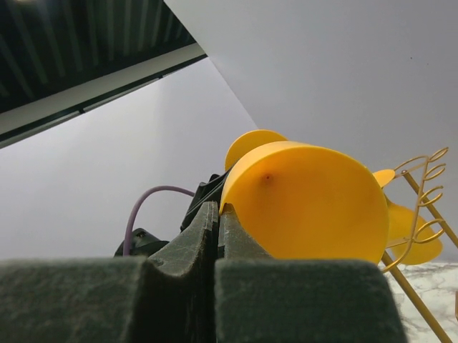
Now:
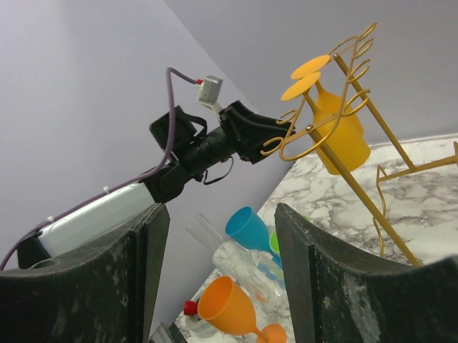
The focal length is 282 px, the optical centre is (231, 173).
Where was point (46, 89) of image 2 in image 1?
[133, 167]
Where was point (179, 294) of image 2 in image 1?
out of view
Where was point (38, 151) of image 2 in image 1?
[113, 219]
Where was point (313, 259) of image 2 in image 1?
on the gripper
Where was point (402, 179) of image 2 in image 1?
out of view
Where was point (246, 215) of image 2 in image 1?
hidden
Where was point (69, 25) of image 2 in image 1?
[163, 119]
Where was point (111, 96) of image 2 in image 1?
[184, 178]
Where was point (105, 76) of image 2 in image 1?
[182, 161]
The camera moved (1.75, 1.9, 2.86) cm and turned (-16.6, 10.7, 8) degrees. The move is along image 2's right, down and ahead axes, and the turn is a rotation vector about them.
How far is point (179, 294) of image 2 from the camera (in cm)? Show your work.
In image 1: out of view, so can't triangulate
Estimated depth ≈ 86.5 cm
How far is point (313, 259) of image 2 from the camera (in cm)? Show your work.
In image 1: it moves with the camera, so can't triangulate
Estimated depth ≈ 7.9 cm
